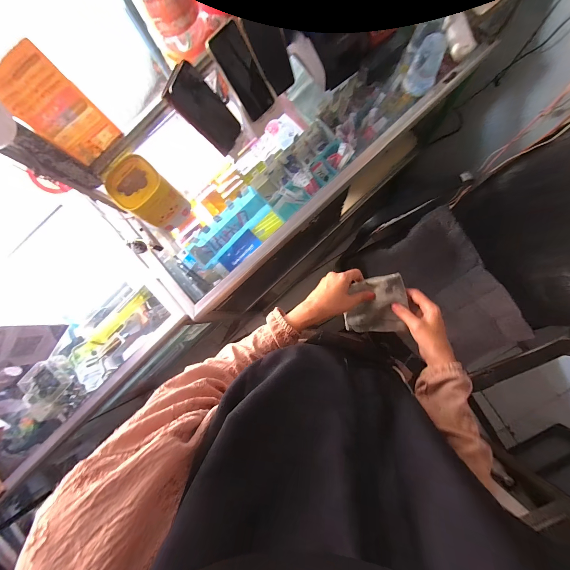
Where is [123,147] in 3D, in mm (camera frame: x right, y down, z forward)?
(-331, -283, 510)

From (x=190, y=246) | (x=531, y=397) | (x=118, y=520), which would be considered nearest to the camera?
(x=118, y=520)

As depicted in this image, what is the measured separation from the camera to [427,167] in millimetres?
1047

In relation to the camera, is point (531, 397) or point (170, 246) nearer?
point (170, 246)

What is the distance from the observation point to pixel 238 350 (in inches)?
16.01

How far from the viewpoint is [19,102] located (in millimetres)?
360

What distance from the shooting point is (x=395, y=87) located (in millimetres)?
694

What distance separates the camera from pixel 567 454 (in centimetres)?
108.4

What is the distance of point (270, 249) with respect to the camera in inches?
23.96

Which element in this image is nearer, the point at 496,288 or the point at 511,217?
the point at 511,217

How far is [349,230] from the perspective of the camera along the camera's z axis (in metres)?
1.32

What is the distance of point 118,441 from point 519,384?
1716 mm

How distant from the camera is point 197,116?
52.0 centimetres

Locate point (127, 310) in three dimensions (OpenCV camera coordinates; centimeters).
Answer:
(-50.3, 8.2, 79.3)

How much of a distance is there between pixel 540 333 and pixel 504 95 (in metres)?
0.74

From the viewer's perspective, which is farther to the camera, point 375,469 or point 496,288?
point 496,288

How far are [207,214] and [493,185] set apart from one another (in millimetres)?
957

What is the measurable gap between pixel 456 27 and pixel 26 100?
0.81 meters

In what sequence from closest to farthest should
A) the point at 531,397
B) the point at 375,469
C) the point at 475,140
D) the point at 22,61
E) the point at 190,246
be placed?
the point at 375,469
the point at 22,61
the point at 190,246
the point at 475,140
the point at 531,397

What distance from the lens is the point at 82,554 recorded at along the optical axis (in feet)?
0.40

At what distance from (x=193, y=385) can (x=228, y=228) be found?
21.97 inches

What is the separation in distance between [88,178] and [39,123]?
0.12m

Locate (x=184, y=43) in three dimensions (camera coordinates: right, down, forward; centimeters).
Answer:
(-20.0, -47.9, 49.1)
